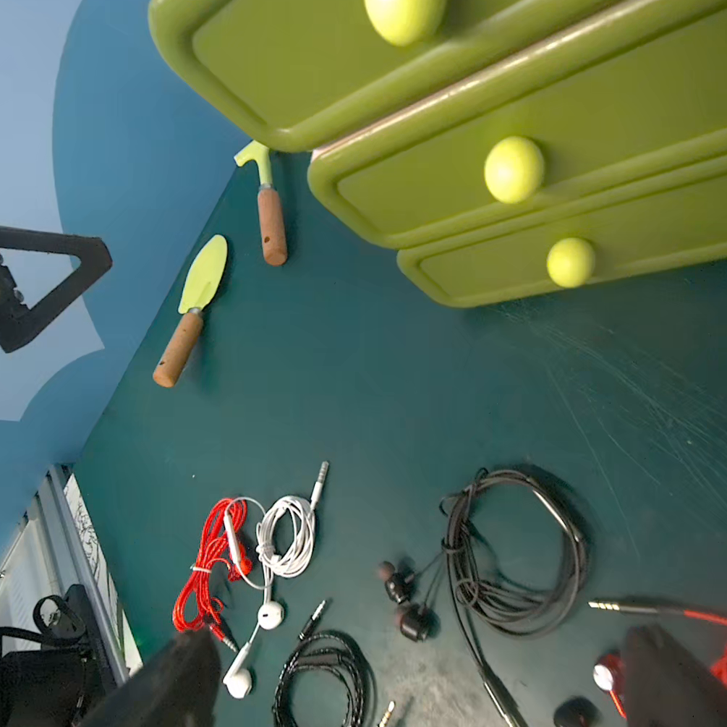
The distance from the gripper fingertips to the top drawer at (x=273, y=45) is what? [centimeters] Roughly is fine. approx. 19 centimeters
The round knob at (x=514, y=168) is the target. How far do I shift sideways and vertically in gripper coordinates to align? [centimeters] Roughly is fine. 4 centimeters to the right and 7 centimeters up
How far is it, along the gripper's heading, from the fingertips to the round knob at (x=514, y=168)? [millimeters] approx. 148 millimeters
